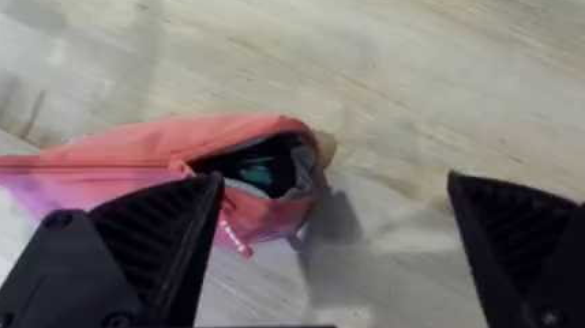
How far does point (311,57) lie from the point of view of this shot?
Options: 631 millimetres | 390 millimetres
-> 390 millimetres
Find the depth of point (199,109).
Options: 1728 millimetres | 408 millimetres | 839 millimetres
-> 408 millimetres
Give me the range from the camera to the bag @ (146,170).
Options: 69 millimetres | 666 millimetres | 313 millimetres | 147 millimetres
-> 313 millimetres
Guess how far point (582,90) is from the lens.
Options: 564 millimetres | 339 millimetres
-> 339 millimetres
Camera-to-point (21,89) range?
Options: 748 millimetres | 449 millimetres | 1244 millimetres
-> 449 millimetres
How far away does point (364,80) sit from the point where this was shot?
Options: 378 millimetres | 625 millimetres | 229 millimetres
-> 378 millimetres
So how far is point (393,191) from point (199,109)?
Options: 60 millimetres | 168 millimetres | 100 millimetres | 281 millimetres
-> 168 millimetres
